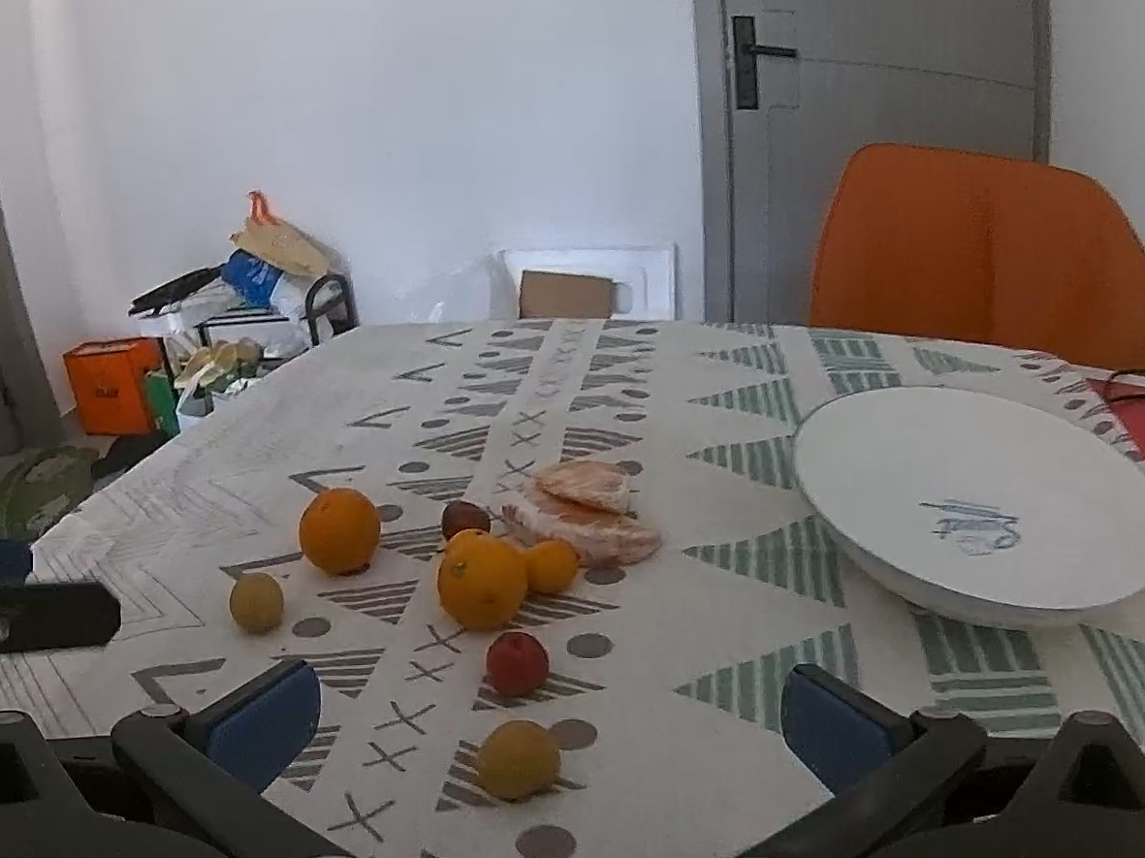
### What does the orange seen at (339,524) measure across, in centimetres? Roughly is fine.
4 cm

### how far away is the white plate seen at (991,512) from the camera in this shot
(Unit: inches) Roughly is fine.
13 in

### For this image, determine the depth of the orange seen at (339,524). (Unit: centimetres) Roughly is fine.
33 cm

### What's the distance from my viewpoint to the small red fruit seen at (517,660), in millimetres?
264 mm

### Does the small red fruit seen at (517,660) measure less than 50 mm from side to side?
yes

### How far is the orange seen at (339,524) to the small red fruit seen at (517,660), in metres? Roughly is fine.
0.12 m

